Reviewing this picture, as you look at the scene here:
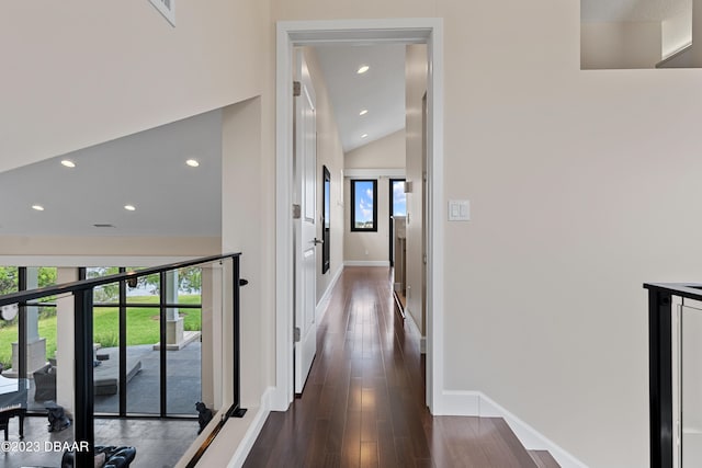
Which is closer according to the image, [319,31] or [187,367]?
[187,367]

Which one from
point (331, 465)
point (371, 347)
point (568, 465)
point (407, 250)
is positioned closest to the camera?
point (331, 465)

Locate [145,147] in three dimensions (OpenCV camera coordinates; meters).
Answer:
(-1.81, -0.76, 3.36)

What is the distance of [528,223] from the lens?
213cm

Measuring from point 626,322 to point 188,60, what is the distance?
8.09ft

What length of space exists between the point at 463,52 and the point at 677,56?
149cm

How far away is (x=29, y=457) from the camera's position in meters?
1.04

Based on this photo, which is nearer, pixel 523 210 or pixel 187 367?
pixel 187 367

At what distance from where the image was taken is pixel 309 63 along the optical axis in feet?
12.4

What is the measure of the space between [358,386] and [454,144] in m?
1.63

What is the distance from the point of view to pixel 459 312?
215 cm

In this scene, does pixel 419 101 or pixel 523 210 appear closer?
pixel 523 210

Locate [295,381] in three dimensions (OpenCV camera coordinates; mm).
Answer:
(-336, 898, 2320)

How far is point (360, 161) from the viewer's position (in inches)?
385

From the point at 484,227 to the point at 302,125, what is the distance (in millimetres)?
1301

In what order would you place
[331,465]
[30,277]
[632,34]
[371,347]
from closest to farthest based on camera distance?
1. [331,465]
2. [632,34]
3. [371,347]
4. [30,277]

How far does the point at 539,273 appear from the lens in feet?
6.98

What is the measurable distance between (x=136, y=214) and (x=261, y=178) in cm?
353

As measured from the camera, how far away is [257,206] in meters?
2.01

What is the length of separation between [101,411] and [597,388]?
2.33 metres

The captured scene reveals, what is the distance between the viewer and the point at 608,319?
2107 mm

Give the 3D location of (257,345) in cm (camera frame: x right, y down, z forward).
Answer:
(-50, 60, 204)

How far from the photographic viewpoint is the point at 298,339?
2.37 meters
